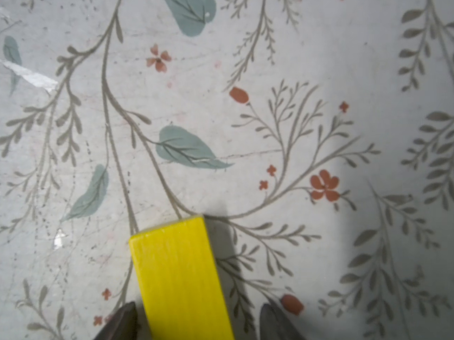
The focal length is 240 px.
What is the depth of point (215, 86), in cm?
10.2
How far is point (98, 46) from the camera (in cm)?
10.4
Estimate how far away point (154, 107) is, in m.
0.102
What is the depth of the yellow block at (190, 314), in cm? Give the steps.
True size ≈ 2.8 cm
Opposite edges: (149, 325), (226, 306)
Apparent size = √((226 - 149)² + (325 - 306)²) = 79 px
Depth = focal length · true size / apparent size = 240 · 2.8 / 79 = 8.5 cm
